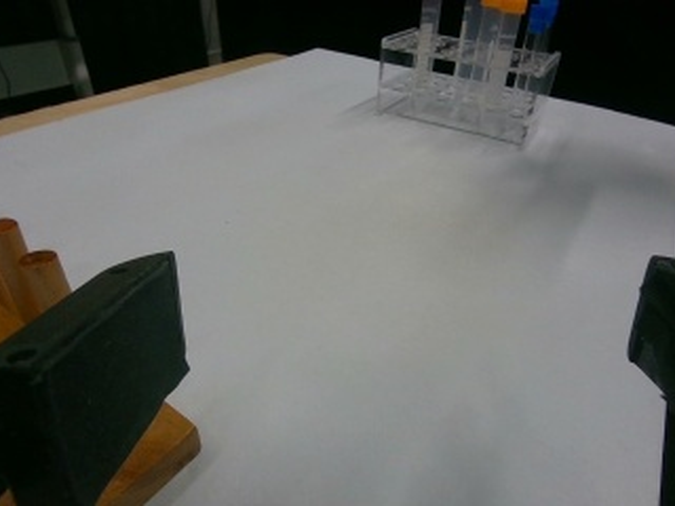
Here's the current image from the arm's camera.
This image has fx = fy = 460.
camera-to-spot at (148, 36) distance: 2295 mm
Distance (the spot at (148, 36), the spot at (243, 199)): 2379 mm
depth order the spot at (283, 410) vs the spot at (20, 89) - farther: The spot at (20, 89)
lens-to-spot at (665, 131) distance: 474 mm
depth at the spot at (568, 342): 221 mm
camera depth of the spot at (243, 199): 327 mm
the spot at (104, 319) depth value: 68 mm
